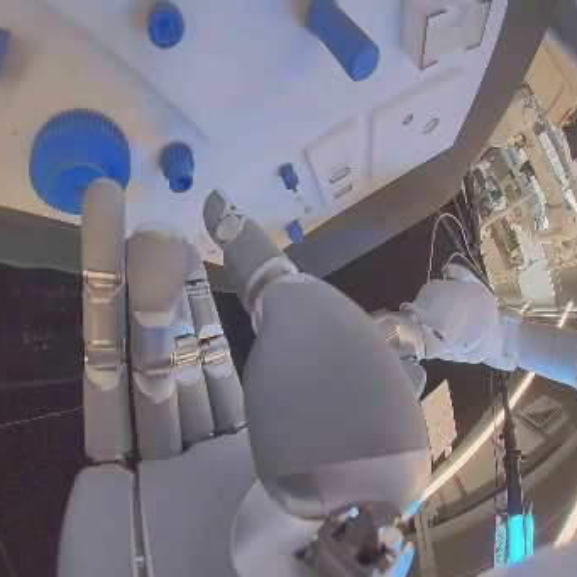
**Which is further into the scene, the small blue knob at pixel [178, 164] or point [200, 61]? Answer in a sentence.**
My answer is the small blue knob at pixel [178, 164].

